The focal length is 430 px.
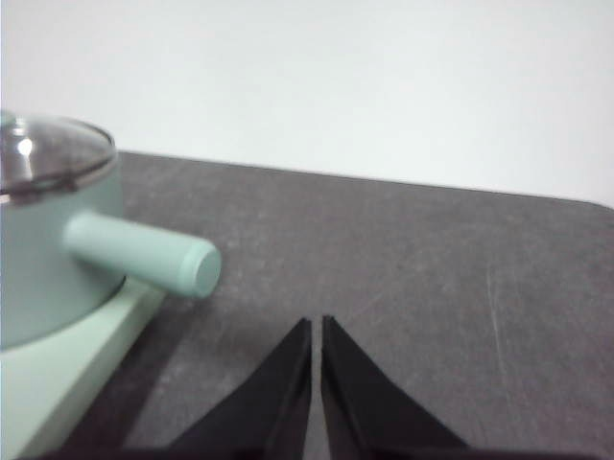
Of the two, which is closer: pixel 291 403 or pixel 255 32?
pixel 291 403

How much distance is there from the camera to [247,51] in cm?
67.1

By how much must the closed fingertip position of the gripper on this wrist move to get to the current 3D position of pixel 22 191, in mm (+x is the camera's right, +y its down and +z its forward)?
(-145, -48, 92)

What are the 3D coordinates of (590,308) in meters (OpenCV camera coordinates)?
(0.276, 0.080, 0.435)

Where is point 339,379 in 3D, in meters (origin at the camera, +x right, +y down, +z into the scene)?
(0.005, 0.031, 0.088)

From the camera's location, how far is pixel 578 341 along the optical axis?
0.383 meters

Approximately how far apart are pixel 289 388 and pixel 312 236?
442 millimetres

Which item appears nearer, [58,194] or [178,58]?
[58,194]

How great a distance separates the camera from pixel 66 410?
0.718 ft

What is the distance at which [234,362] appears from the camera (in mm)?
323

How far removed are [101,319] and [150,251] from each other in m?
0.076

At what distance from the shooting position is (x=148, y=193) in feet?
1.951

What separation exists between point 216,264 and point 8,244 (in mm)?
102

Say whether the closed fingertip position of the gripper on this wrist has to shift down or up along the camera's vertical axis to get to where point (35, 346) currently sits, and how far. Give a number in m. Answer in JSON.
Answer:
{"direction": "down", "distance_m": 0.036}

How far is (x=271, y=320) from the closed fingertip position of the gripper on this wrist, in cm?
25.5

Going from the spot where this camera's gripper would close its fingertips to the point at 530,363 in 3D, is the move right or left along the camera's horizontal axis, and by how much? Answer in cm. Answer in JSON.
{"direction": "right", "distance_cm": 17.3}

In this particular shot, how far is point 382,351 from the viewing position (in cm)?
34.9

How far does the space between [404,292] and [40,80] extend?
0.689 m

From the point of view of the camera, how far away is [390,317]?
1.280 ft

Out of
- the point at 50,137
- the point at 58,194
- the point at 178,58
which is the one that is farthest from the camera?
the point at 178,58

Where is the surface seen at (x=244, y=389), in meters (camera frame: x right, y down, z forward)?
(-0.014, 0.031, 0.083)

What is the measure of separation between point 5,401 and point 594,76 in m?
0.776

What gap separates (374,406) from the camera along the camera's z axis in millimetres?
76

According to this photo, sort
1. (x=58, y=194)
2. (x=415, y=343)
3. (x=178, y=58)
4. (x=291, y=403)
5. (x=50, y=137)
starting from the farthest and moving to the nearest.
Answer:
(x=178, y=58)
(x=415, y=343)
(x=50, y=137)
(x=58, y=194)
(x=291, y=403)

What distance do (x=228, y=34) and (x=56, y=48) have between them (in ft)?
0.934

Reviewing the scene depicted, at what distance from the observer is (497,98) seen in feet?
2.193
